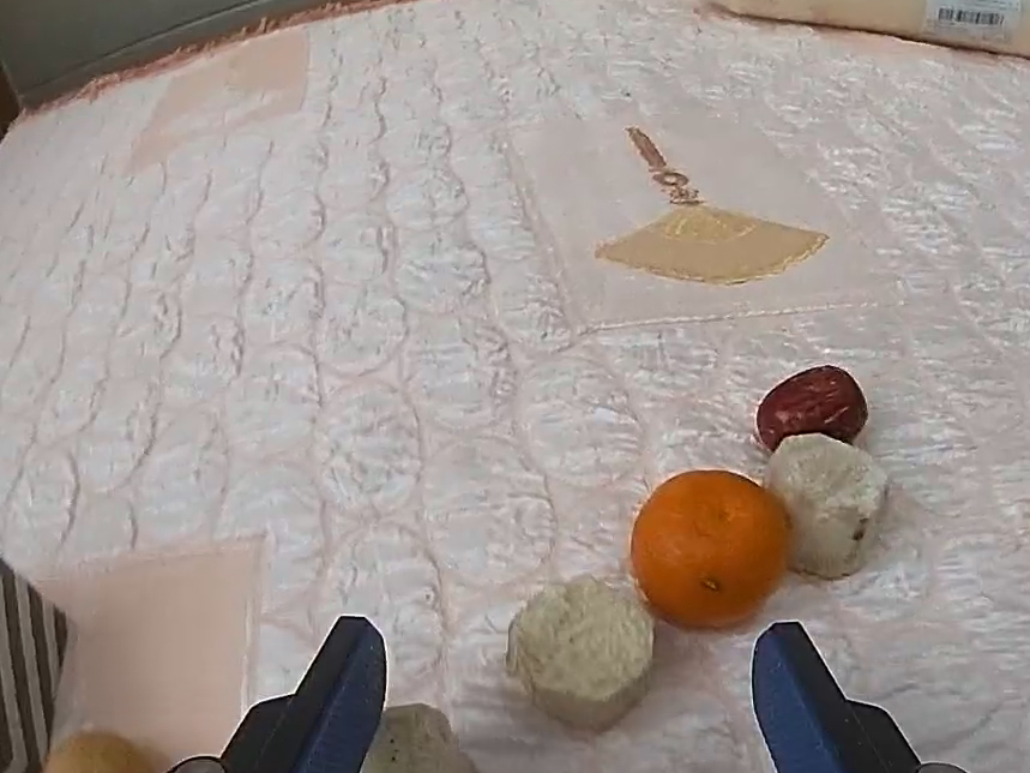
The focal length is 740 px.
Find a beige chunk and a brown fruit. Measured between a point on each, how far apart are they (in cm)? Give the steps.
Beige chunk: pixel (578, 637), depth ≈ 13.9 cm
Brown fruit: pixel (818, 399), depth ≈ 16.9 cm
Difference in the image plane ≈ 7.6 cm
Depth difference = 16.9 − 13.9 = 3.0 cm
Distance = √(difference in the image plane² + depth difference²) = √(7.6² + 3.0²) = 8.2 cm
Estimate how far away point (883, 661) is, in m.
0.144
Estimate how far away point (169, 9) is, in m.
0.509
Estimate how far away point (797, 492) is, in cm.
15.0
